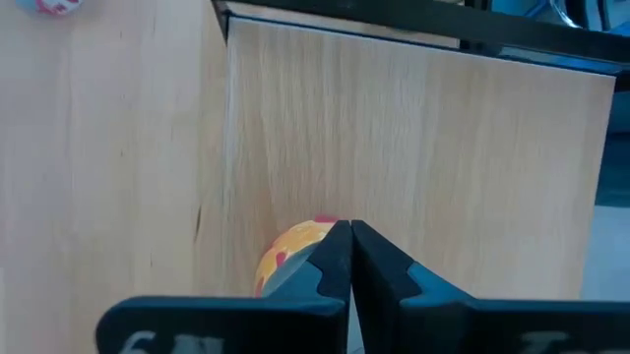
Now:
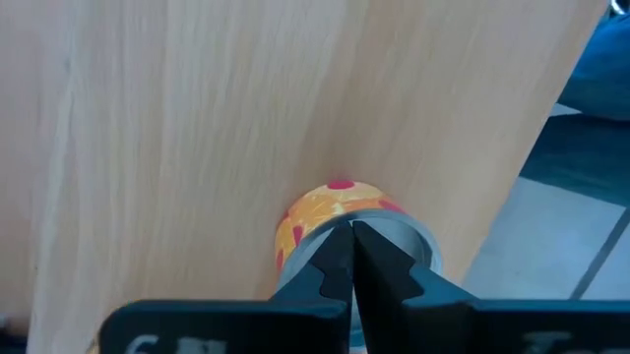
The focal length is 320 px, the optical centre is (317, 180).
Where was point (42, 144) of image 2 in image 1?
hidden
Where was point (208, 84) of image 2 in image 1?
hidden
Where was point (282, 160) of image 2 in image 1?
hidden
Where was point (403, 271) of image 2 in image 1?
on the gripper
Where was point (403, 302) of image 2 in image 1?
on the gripper
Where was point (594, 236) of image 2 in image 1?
out of view
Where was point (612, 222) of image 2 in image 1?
out of view
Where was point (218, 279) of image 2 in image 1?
out of view
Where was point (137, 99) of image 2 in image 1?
hidden
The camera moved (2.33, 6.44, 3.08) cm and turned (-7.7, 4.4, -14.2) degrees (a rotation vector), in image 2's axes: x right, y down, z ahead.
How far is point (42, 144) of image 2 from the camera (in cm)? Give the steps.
Same point in image 1: hidden, so can't triangulate
Depth by eye: about 24.8 cm
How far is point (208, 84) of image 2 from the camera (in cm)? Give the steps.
Same point in image 1: hidden, so can't triangulate
Depth by eye: about 12.2 cm
